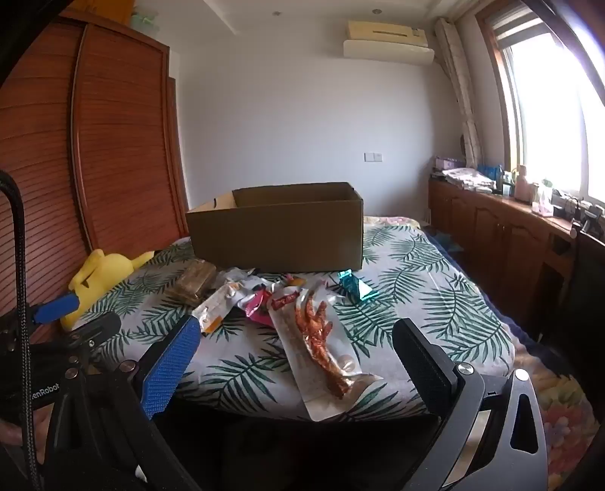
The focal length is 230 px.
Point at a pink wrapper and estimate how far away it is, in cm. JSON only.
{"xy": [257, 308], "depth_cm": 29.1}
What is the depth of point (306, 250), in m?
0.381
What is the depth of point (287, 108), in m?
1.899
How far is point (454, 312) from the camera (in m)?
0.253
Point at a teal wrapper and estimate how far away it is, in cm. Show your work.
Pixel: (354, 285)
Opposite edges: (338, 276), (368, 300)
Apparent span = √((368 - 338)² + (300 - 276)²) = 38 px
True span ≈ 5.6 cm
Distance from the camera = focal length × true span / apparent span = 230 × 5.6 / 38 = 33.9 cm
